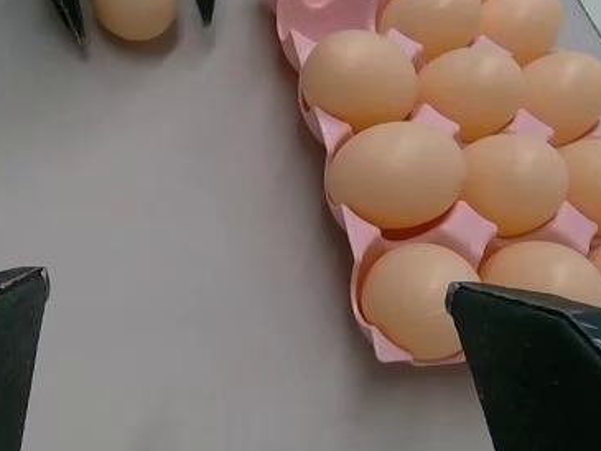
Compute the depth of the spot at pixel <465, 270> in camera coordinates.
22.9 cm
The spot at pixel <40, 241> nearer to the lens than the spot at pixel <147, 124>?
Yes
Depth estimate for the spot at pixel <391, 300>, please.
21.9 cm
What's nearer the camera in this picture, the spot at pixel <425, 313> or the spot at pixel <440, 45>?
The spot at pixel <425, 313>
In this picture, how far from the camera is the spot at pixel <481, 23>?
32.6 cm
